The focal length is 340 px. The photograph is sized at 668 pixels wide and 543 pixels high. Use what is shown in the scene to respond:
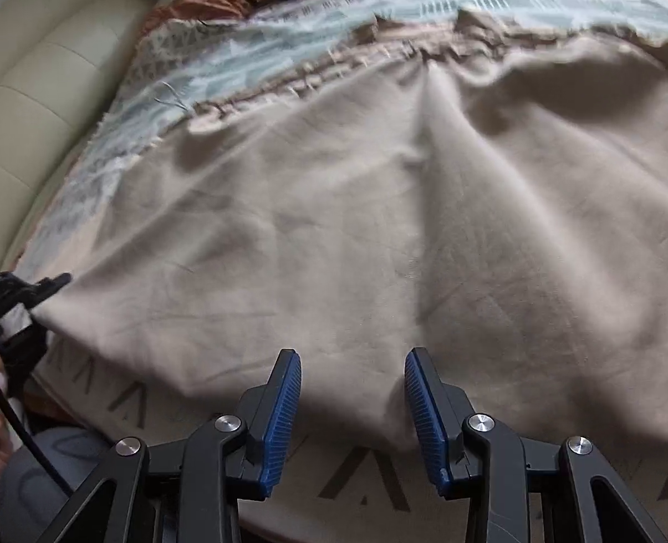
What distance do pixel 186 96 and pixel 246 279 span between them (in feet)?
1.499

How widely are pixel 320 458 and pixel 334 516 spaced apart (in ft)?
0.090

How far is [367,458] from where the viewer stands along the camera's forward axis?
12.5 cm

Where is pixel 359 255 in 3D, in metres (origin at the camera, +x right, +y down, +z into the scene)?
(0.012, -0.008, 0.161)

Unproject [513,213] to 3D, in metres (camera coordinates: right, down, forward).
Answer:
(0.084, -0.027, 0.141)

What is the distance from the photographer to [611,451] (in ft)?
0.265

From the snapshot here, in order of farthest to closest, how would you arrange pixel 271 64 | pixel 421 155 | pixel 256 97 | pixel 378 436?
pixel 271 64 > pixel 256 97 > pixel 421 155 > pixel 378 436

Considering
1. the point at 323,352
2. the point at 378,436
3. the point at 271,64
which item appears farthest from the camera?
the point at 271,64

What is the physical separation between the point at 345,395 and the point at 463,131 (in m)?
0.167

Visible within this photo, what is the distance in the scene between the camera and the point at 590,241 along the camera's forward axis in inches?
4.71

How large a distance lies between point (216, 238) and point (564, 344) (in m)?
0.195

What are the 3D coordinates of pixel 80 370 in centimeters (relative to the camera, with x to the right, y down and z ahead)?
(-21.7, 8.4, 22.1)

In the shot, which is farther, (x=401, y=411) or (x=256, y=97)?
(x=256, y=97)

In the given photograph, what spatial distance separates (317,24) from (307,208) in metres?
0.444

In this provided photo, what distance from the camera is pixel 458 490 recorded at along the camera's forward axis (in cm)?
6.3

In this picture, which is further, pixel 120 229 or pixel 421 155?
pixel 120 229

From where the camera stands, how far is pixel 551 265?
0.120m

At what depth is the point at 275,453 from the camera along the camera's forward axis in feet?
0.244

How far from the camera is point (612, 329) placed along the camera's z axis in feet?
0.320

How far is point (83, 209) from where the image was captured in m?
0.428

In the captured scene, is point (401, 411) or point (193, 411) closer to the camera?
point (401, 411)

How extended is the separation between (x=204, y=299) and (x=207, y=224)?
57mm

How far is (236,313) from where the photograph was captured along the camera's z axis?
171 millimetres
